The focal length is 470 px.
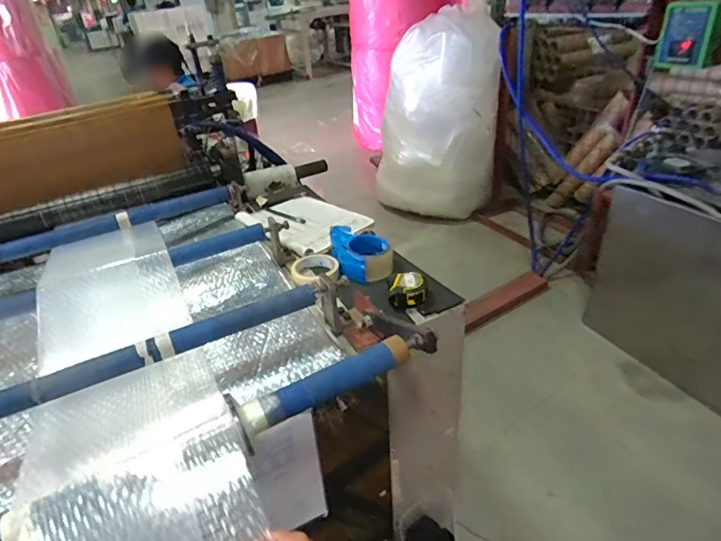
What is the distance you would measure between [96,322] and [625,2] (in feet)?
6.987

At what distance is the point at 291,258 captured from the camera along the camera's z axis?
994 millimetres

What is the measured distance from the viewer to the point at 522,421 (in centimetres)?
166.8

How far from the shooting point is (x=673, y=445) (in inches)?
60.33

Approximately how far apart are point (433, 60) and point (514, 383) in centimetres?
156.4

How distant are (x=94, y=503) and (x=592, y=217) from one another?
2763 mm

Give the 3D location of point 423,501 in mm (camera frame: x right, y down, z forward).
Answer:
(137, 520, 1072)

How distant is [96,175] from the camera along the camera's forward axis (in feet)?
4.062

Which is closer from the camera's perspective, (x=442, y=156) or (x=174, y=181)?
(x=174, y=181)

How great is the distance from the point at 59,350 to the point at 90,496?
11.46 inches

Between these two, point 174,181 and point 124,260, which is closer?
point 124,260

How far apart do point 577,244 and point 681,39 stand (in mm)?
884

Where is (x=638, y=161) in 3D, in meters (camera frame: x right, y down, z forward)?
(0.945, -0.374, 1.714)

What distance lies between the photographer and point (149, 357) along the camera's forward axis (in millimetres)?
642

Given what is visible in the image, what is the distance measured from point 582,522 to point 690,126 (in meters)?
1.752

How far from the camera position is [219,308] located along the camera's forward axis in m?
0.853

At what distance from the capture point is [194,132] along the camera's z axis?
4.200 ft

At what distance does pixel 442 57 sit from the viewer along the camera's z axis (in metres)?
2.313

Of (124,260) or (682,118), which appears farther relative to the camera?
(682,118)

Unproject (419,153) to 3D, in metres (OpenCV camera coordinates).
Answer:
(0.309, -0.635, 2.576)

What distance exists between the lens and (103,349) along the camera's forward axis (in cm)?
66.9

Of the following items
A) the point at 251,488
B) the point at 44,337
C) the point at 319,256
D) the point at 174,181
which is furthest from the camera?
the point at 174,181

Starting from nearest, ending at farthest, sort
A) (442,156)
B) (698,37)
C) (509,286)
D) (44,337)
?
(44,337) → (698,37) → (509,286) → (442,156)
